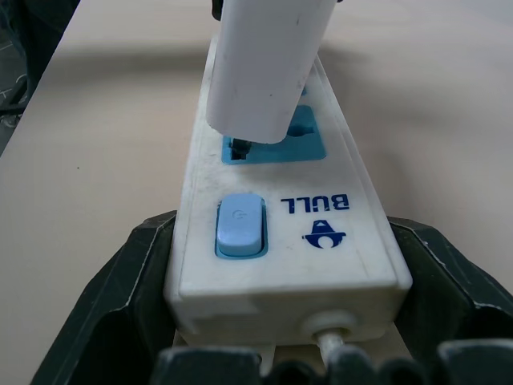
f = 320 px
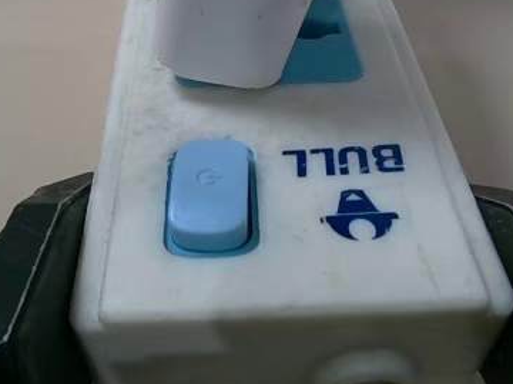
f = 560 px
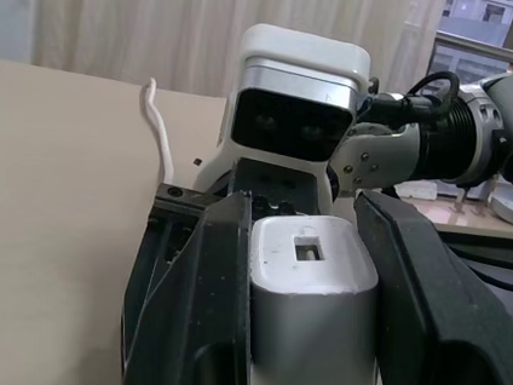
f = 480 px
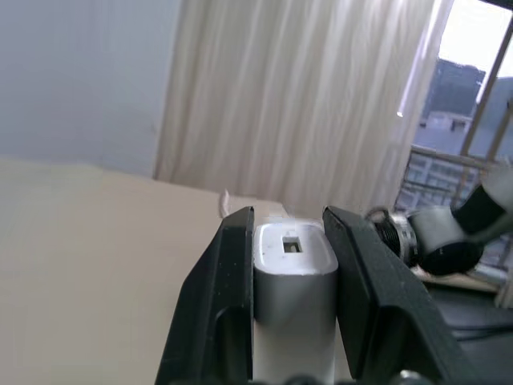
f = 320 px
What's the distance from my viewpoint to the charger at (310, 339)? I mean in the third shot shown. about 0.079 m
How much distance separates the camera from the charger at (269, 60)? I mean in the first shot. about 0.069 m
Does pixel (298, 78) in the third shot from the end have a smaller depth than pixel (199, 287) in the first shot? no
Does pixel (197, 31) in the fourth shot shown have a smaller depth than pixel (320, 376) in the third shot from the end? no
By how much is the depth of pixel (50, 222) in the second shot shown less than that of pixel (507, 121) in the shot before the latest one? 0.213 m
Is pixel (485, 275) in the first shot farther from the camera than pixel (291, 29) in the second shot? no
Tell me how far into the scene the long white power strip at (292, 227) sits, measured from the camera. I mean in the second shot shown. about 0.075 m
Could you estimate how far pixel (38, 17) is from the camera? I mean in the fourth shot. about 0.897 m
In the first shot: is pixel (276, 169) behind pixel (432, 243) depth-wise yes
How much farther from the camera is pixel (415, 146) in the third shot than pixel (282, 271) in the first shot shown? 0.210 m
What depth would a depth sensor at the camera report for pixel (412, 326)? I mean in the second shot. about 0.071 m
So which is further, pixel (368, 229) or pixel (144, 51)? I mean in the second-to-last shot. pixel (144, 51)
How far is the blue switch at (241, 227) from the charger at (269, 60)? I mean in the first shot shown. about 0.038 m
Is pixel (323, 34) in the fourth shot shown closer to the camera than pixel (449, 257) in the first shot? no
